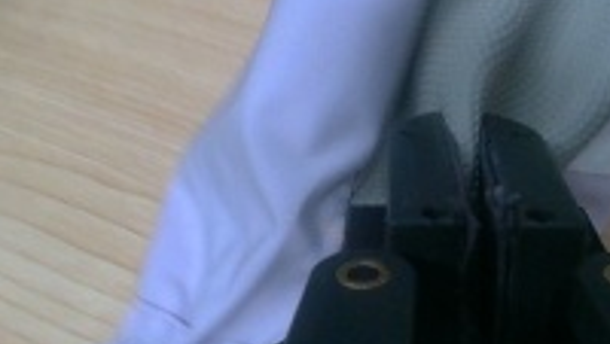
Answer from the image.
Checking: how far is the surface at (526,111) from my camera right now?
117 mm
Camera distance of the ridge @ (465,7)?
114 mm
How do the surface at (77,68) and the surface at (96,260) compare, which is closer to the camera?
The surface at (96,260)
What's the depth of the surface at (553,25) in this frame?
114 mm
